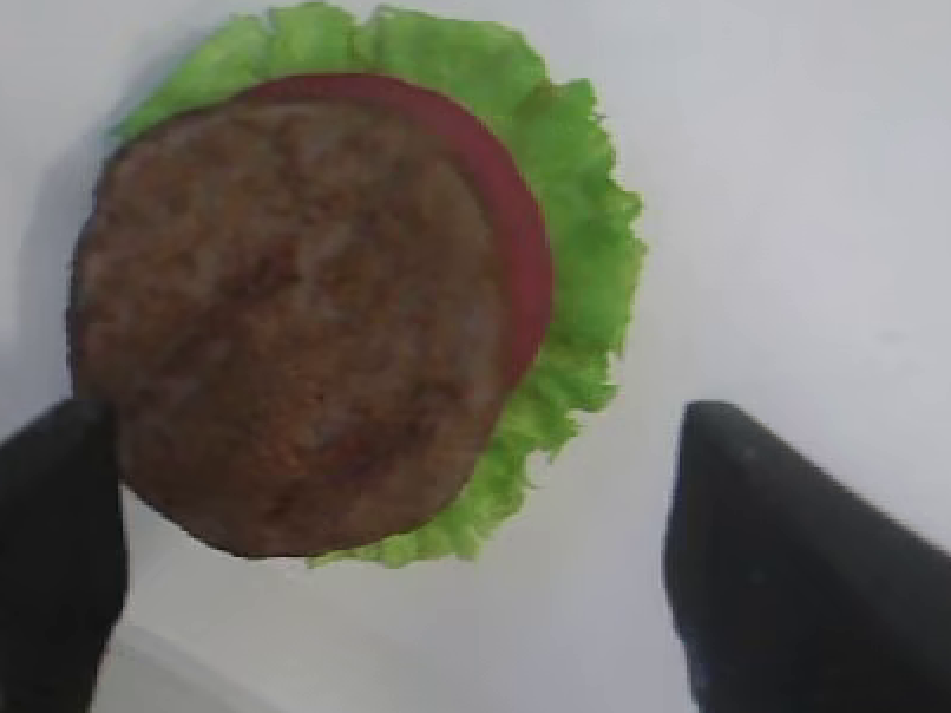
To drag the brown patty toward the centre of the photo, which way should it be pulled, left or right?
right
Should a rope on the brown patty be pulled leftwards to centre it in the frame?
no
